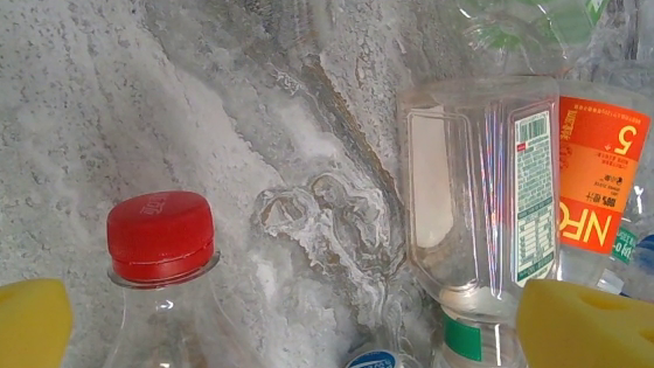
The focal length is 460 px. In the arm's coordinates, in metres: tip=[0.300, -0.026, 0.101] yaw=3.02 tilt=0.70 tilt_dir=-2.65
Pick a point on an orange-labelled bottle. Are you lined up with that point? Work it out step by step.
Orange-labelled bottle: pixel (599, 167)
Where the gripper would land, going straight down: (204, 247)
Gap right in the image ≈ 0.211 m
Gap up in the image ≈ 0.007 m
Image right, in the arm's axes = (cos(yaw), sin(yaw)) = (cos(3.02), sin(3.02)) = (-0.993, 0.121)
Image up, in the arm's axes = (-sin(yaw), cos(yaw)) = (-0.121, -0.993)
Move = gap right · image right + gap up · image up = 0.211 · (-0.993, 0.121) + 0.007 · (-0.121, -0.993) = (-0.210, 0.019) m
Target = tip + move = (0.300, -0.026) + (-0.210, 0.019) = (0.090, -0.007) m
Length of the move = √((-0.210)² + 0.019²) = 0.211 m
Lined up (within 0.02 m)? 0.211 ≥ 0.02, so no
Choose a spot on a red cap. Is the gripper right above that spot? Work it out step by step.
Red cap: pixel (159, 237)
Where the gripper would land, going straight down: (204, 247)
Gap right in the image ≈ -0.012 m
Gap up in the image ≈ 0.006 m
Image right, in the arm's axes = (cos(yaw), sin(yaw)) = (cos(3.02), sin(3.02)) = (-0.993, 0.121)
Image up, in the arm's axes = (-sin(yaw), cos(yaw)) = (-0.121, -0.993)
Move = gap right · image right + gap up · image up = -0.012 · (-0.993, 0.121) + 0.006 · (-0.121, -0.993) = (0.011, -0.007) m
Target = tip + move = (0.300, -0.026) + (0.011, -0.007) = (0.311, -0.033) m
Length of the move = √(0.011² + (-0.007)²) = 0.013 m
Lined up (within 0.02 m)? 0.013 < 0.02, so yes
